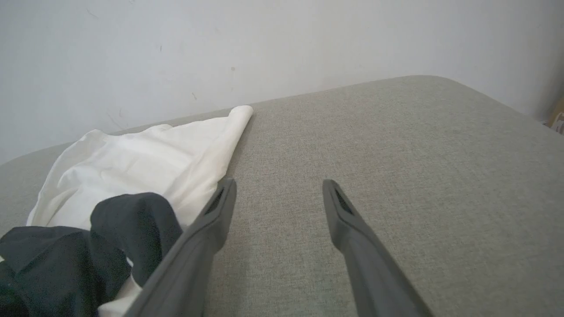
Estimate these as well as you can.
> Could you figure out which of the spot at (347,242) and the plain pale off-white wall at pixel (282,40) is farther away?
the plain pale off-white wall at pixel (282,40)
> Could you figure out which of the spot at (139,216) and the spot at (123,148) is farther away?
the spot at (123,148)
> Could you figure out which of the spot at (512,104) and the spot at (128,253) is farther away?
the spot at (512,104)
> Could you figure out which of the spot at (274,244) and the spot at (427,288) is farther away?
the spot at (274,244)
